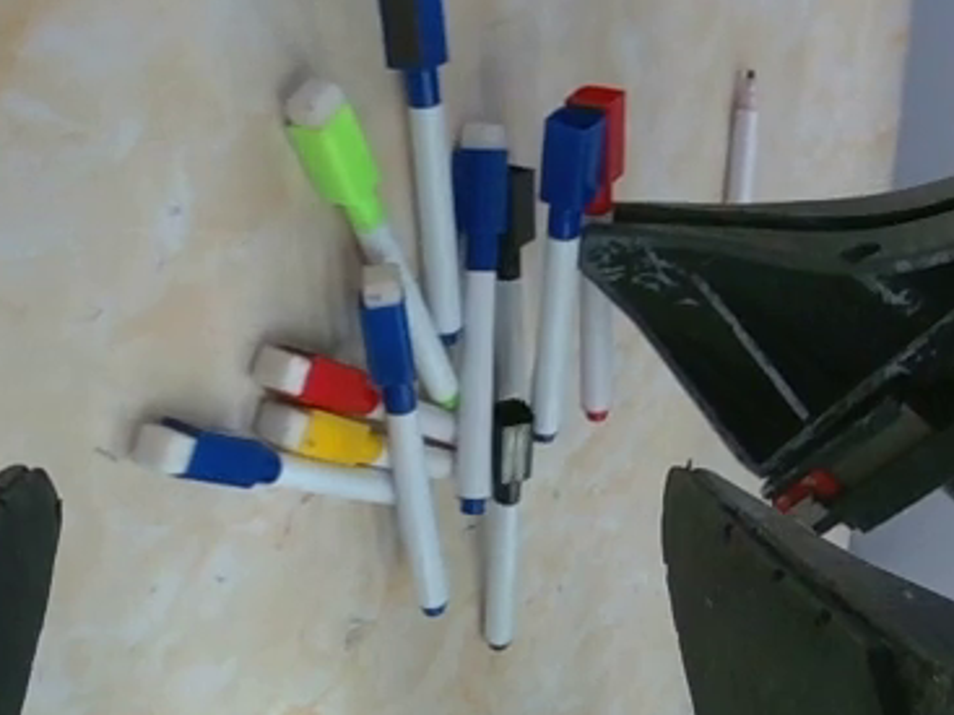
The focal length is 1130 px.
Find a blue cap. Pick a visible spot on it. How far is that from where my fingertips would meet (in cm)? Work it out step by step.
Where the fingertips would meet: at (354, 495), depth ≈ 14.9 cm
Blue cap: at (575, 126), depth ≈ 28.2 cm
Forward = object depth - fingertip depth = 28.2 - 14.9 = 13.3 cm
Right of the fingertips ≈ 5.6 cm
Down from the fingertips ≈ -7.5 cm
Total distance = √(forward² + right² + down²) = √(13.3² + 5.6² + (-7.5)²) = 16.3 cm
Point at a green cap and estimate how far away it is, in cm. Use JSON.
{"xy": [323, 120], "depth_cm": 26.2}
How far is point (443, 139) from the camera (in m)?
0.299
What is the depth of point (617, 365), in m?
0.426
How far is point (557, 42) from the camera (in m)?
0.347
